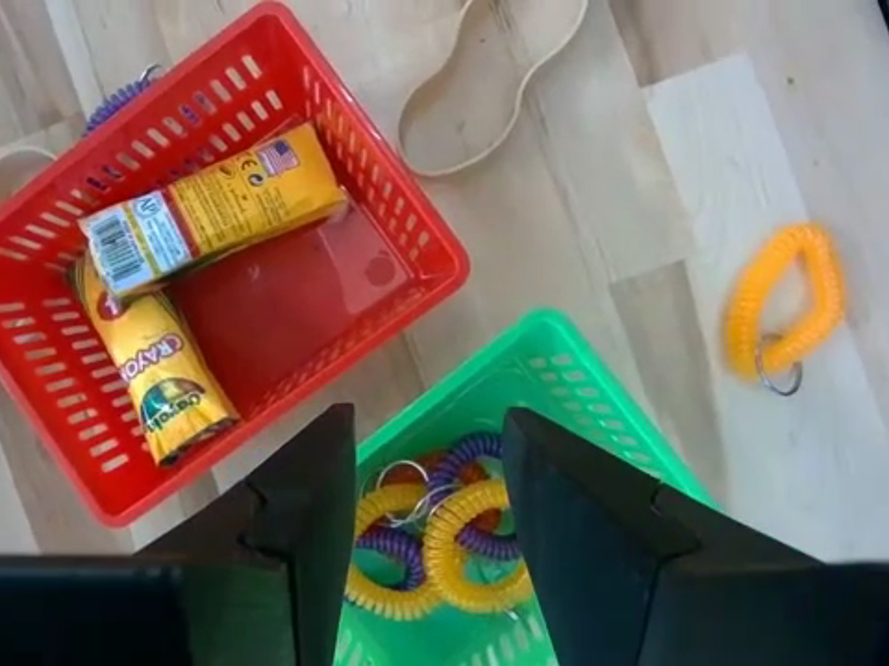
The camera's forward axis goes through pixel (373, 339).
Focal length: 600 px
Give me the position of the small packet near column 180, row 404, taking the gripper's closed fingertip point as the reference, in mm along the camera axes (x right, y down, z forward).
-78, 5, 104
